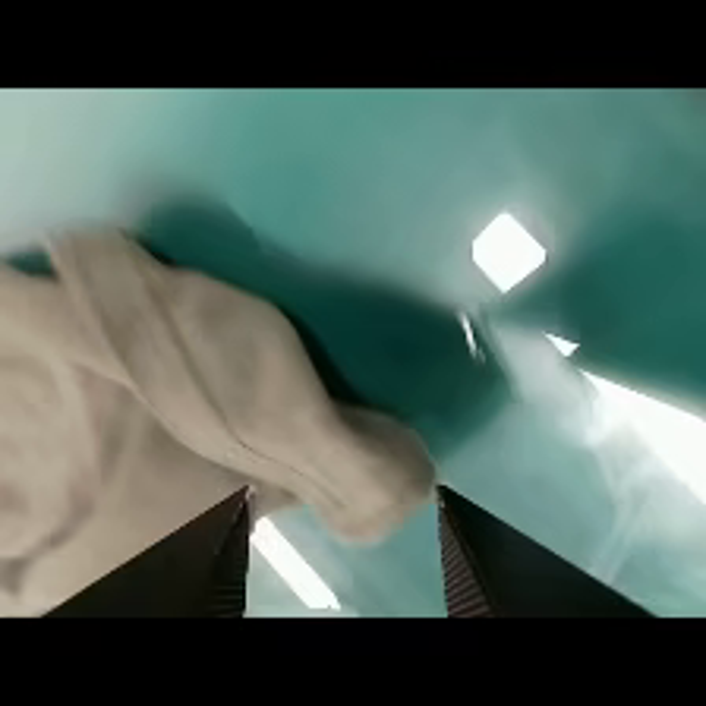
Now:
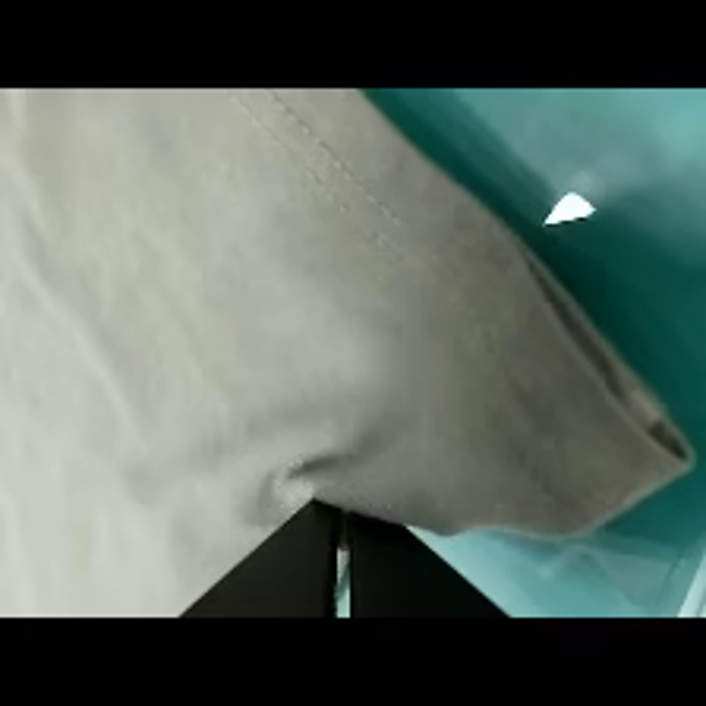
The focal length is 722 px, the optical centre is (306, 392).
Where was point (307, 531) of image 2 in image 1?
on the gripper
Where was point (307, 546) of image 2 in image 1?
on the gripper
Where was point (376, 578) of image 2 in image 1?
on the gripper
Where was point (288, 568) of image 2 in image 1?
on the gripper
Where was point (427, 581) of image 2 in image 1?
on the gripper
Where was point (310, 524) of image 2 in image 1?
on the gripper
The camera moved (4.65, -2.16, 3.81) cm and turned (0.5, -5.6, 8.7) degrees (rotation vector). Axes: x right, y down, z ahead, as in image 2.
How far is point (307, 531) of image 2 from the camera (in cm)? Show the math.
Match in image 1: it moves with the camera, so can't triangulate
Depth ≈ 13.7 cm
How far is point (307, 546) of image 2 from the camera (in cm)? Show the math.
Match in image 1: it moves with the camera, so can't triangulate
Depth ≈ 13.0 cm
